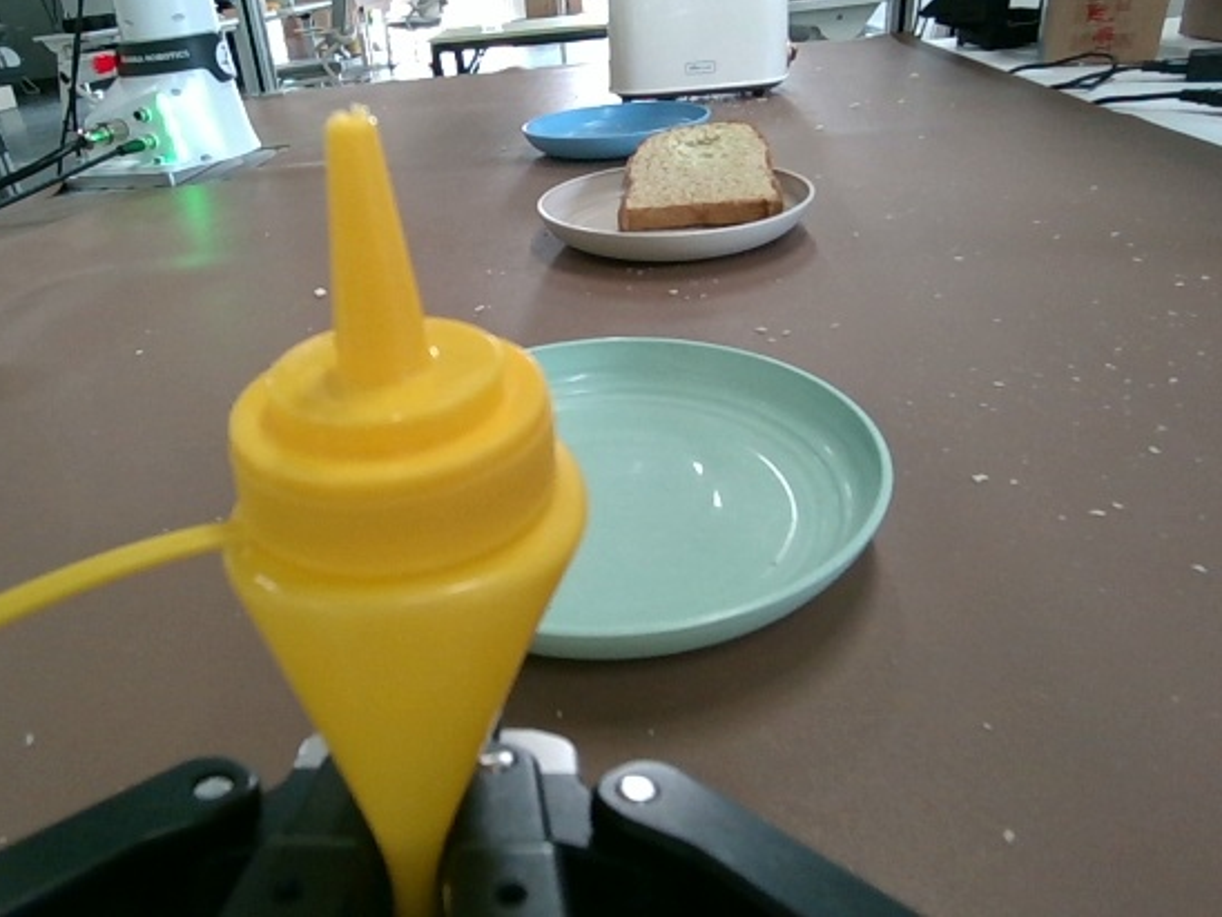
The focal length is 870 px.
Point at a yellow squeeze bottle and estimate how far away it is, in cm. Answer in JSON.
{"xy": [411, 505], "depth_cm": 8.0}
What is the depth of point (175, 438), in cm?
42.0
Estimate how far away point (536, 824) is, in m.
0.10
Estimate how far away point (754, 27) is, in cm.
107.4
